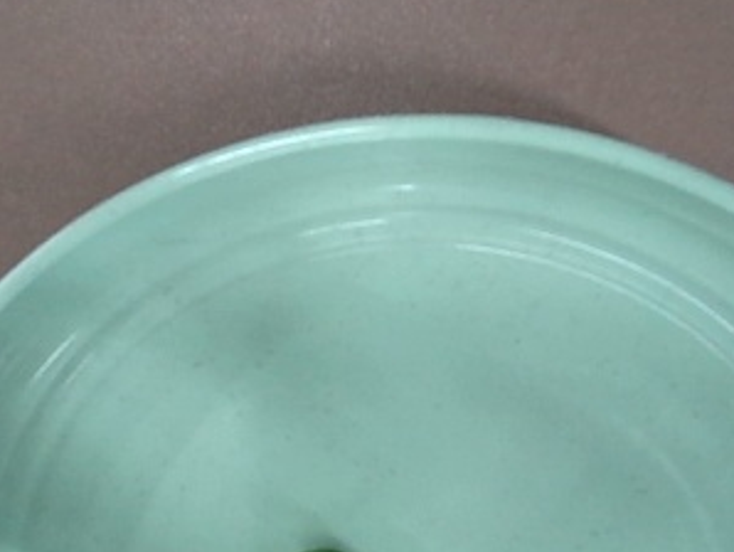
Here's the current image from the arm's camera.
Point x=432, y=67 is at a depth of 16.5 cm.
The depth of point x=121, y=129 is 17.0 cm.
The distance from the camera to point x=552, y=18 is 16.2 cm.
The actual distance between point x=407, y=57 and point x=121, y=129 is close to 5.1 cm.
